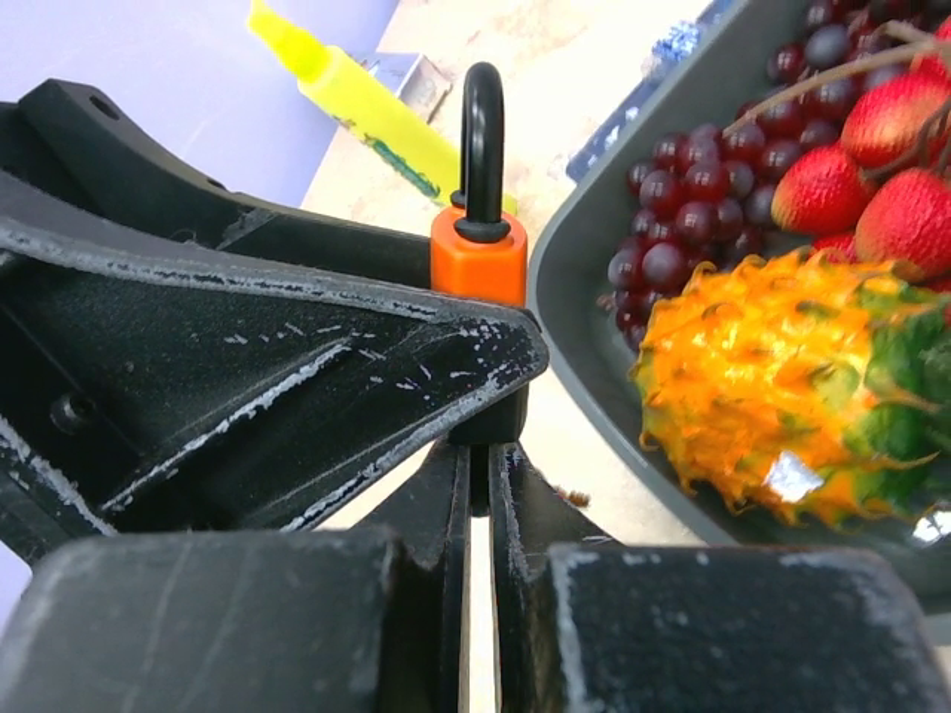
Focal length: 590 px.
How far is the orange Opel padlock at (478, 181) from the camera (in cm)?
10.5
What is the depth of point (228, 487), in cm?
11.1
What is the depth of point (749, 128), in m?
0.282
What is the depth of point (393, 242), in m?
0.148
